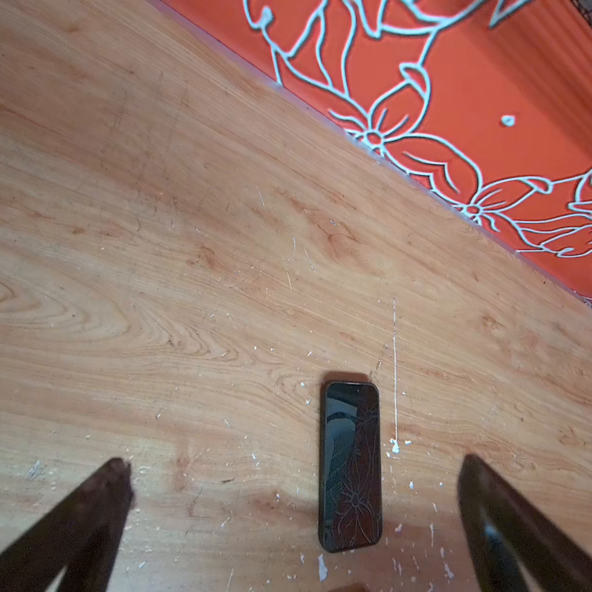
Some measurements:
1. How far would my fingertips travel in a straight line to get to the phone? Answer in centimetres. A rough figure will do.
29 cm
